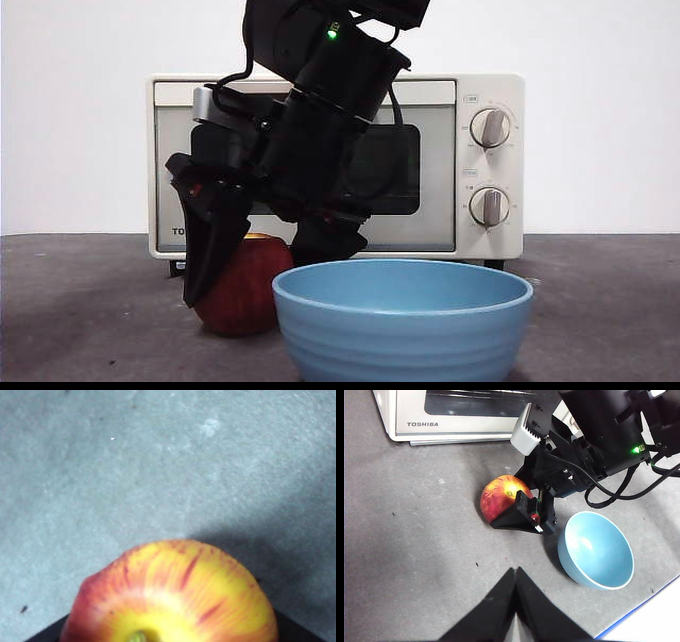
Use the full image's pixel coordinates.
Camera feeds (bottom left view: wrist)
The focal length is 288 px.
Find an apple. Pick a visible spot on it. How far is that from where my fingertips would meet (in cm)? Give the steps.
Where the fingertips would meet: pixel (174, 612), depth ≈ 12.3 cm
Apple: pixel (174, 627), depth ≈ 7.4 cm
Forward = object depth − fingertip depth = 7.4 − 12.3 = -4.9 cm
Right of the fingertips ≈ -0.1 cm
Down from the fingertips ≈ -0.8 cm
Distance = √(forward² + right² + down²) = √((-4.9)² + (-0.1)² + (-0.8)²) = 5.0 cm
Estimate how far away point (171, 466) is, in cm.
14.1
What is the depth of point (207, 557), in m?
0.080
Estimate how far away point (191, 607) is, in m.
0.073
